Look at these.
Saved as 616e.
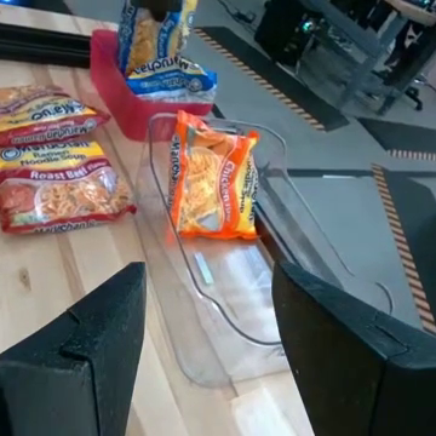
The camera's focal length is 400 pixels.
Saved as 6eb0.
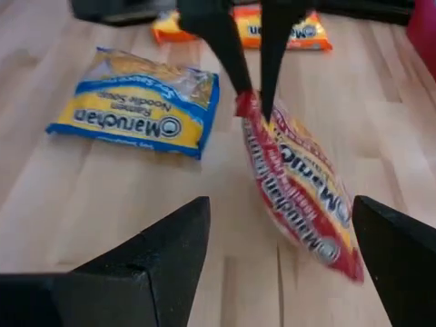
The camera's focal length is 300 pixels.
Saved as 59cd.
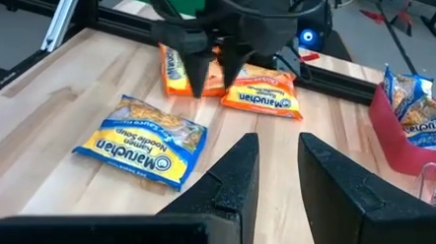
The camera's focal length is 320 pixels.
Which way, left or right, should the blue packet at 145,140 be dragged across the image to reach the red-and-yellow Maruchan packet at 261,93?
right
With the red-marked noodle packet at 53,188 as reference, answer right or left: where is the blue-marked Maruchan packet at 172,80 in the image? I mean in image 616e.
right
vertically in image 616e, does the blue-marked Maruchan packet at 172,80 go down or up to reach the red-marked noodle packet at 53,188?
down
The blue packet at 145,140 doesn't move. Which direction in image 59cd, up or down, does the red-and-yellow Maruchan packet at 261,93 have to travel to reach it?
down
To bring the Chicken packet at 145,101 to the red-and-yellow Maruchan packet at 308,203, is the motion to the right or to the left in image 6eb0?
right
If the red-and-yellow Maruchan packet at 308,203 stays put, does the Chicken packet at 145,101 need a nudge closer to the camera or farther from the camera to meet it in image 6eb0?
closer
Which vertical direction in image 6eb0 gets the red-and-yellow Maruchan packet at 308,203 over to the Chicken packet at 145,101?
up
